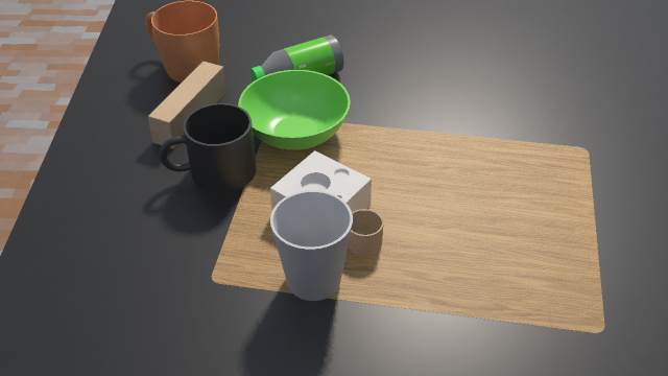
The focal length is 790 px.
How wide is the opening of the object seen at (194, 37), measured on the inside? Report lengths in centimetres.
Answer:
Approximately 10 cm
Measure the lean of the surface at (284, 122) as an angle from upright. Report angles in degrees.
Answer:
Approximately 88°
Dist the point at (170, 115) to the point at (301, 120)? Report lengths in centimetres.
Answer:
Approximately 19 cm
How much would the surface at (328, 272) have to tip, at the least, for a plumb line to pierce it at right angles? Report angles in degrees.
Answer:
Approximately 82°
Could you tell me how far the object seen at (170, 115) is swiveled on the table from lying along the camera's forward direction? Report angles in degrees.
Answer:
Approximately 25°
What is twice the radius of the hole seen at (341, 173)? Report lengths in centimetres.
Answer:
Approximately 2 cm
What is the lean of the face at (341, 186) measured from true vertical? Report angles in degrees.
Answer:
Approximately 90°
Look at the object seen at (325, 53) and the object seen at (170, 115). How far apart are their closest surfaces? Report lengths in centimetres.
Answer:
Approximately 4 cm
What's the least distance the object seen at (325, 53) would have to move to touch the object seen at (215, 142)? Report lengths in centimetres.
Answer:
Approximately 12 cm
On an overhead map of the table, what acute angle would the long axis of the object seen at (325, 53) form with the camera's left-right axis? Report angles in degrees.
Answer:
Approximately 28°
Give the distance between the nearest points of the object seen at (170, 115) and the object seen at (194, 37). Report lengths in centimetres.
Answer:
Approximately 1 cm
